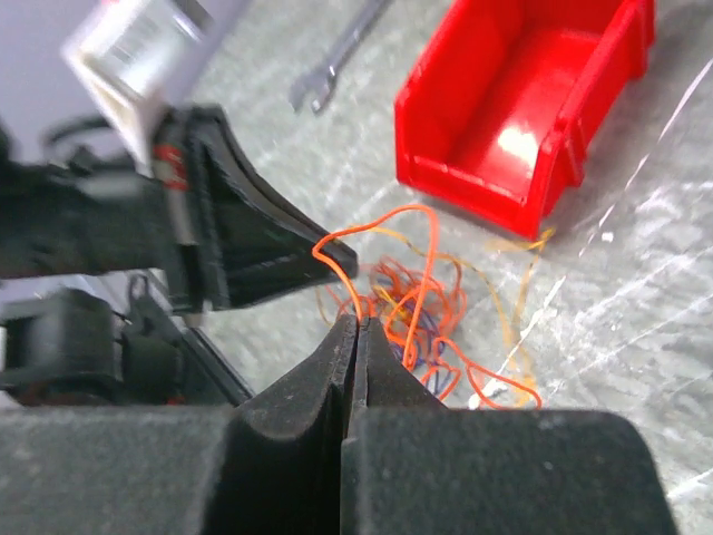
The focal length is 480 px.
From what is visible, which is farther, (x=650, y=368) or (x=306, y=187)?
(x=306, y=187)

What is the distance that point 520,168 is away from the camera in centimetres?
35.5

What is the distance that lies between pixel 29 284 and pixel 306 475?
27.67 inches

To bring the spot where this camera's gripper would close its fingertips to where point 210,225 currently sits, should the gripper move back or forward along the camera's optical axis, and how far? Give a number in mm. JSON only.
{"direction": "forward", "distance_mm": 86}

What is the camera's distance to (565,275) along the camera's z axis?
12.57 inches

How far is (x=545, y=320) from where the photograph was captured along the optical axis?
318 millimetres

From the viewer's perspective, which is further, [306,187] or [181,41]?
[306,187]

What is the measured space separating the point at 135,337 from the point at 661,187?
42.9cm

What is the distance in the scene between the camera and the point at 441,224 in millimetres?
379

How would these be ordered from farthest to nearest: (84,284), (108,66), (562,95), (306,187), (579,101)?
(84,284), (306,187), (562,95), (579,101), (108,66)

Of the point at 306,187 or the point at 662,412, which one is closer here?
the point at 662,412

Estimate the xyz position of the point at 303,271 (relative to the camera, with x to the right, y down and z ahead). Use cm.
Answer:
(-3.0, 0.2, 28.3)

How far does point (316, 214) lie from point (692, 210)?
291 millimetres

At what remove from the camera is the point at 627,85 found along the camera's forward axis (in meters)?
0.334

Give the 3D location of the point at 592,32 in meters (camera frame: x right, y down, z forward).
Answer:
(0.177, -0.175, 0.351)

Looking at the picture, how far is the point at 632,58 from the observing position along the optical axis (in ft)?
1.009

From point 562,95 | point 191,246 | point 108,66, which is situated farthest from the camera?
point 562,95

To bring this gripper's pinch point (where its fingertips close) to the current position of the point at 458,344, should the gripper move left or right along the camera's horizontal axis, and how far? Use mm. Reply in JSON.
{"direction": "right", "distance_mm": 72}

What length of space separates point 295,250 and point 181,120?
9.0 cm

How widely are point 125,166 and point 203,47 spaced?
1.565 feet

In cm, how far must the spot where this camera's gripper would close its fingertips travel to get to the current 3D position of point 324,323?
26.2

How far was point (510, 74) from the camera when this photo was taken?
382 mm

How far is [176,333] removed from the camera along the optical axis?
19.02 inches

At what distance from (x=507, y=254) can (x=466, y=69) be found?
143 mm

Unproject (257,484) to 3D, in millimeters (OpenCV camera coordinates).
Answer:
(-8, 18, 42)

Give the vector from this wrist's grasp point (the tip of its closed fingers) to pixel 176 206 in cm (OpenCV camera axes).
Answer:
(-8.2, -4.5, 7.1)

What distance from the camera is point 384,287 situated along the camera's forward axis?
387 mm
